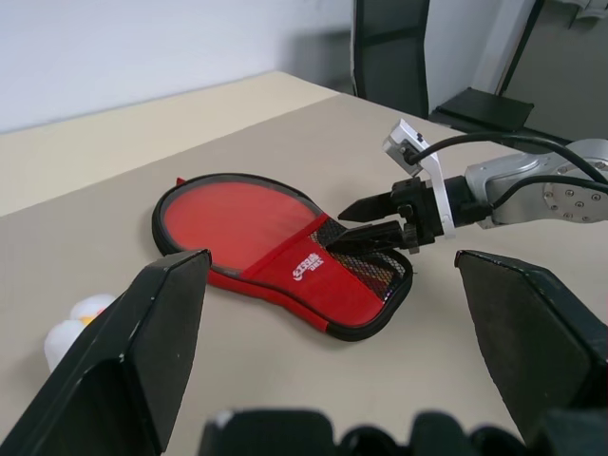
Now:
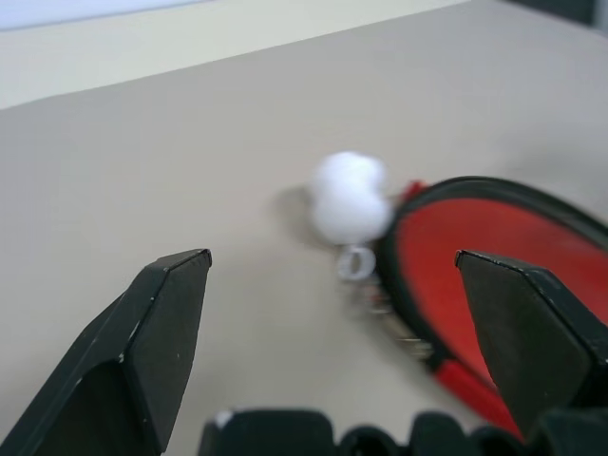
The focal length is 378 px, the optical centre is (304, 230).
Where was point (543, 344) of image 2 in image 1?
on the gripper
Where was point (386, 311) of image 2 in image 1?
hidden
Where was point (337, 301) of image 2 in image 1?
hidden
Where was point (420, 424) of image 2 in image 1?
on the gripper
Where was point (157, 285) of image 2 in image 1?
on the gripper
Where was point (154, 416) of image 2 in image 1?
on the gripper
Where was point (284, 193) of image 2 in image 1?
hidden
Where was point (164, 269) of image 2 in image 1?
on the gripper
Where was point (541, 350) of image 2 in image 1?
on the gripper
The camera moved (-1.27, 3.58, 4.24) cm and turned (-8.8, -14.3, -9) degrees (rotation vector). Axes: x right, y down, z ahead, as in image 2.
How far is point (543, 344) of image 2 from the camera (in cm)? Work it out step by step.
Match in image 1: it moves with the camera, so can't triangulate
Estimated depth ≈ 6.8 cm
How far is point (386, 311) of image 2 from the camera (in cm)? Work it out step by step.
Match in image 1: hidden, so can't triangulate
Estimated depth ≈ 21.6 cm
